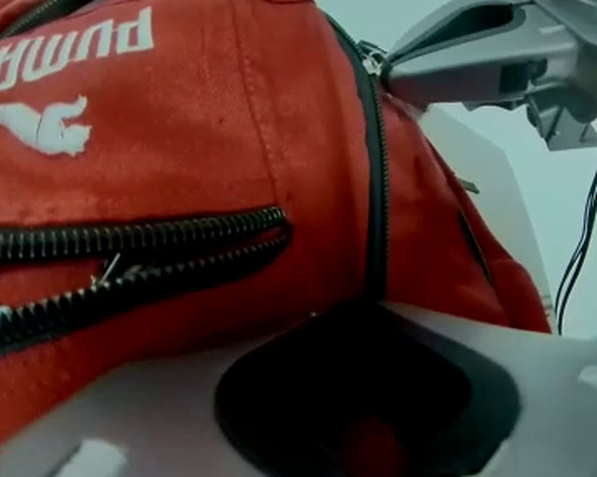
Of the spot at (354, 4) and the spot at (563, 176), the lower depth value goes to the spot at (563, 176).
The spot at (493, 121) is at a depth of 21.7 inches.
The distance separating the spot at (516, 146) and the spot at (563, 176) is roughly 7.4 inches.
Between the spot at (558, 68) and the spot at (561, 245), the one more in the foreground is the spot at (558, 68).
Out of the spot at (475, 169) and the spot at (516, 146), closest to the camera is the spot at (475, 169).
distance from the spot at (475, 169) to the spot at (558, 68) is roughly 13.9 inches
